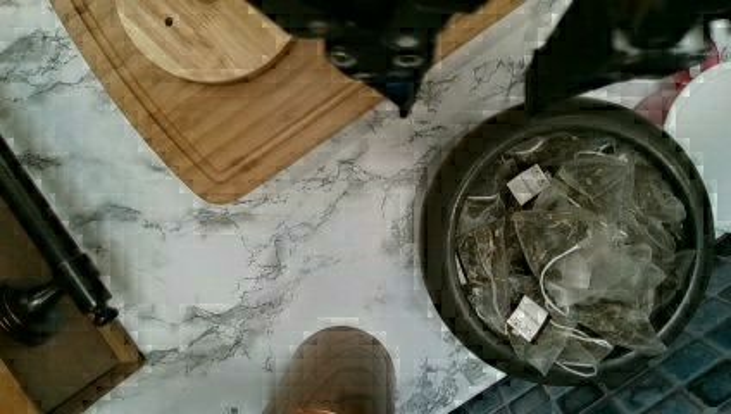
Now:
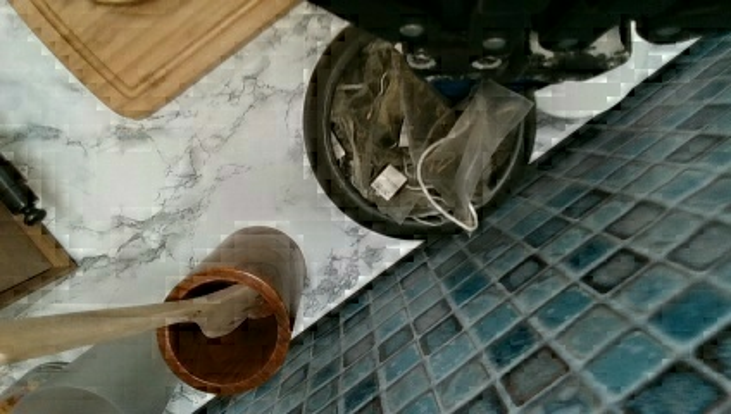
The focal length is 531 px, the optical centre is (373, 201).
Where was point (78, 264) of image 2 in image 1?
[146, 358]
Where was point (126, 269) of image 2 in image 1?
[197, 367]
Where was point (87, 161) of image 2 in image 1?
[164, 245]
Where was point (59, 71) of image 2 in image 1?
[142, 152]
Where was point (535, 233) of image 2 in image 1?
[705, 381]
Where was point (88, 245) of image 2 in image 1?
[158, 341]
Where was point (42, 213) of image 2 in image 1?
[113, 313]
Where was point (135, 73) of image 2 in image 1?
[225, 156]
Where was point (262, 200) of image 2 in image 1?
[351, 298]
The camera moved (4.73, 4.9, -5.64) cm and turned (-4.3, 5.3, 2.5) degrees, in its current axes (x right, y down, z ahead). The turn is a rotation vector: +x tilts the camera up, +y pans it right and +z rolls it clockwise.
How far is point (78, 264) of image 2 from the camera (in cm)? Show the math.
In image 1: (146, 358)
Lens distortion: small
With the camera's turn undone = (146, 358) rotated by (4.3, -5.3, -2.5) degrees = (97, 332)
Parallax in y = 332 − 264 = 68 px
Pixels from centre = 332 − 201 = 131 px
Depth = (focal length × move down − pixels from centre × move ahead) / parallax = (531 × 4.9 − 131 × (-5.64)) / 68 = (2601.9 − (-738.84)) / 68 = 3340.74 / 68 = 49.1 cm
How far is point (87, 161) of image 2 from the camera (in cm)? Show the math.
In image 1: (164, 245)
Lens distortion: small
With the camera's turn undone = (164, 245) rotated by (4.3, -5.3, -2.5) degrees = (107, 217)
Parallax in y = 217 − 161 = 56 px
Pixels from centre = 217 − 201 = 16 px
Depth = (focal length × move down − pixels from centre × move ahead) / parallax = (531 × 4.9 − 16 × (-5.64)) / 56 = (2601.9 − (-90.24)) / 56 = 2692.14 / 56 = 48.1 cm
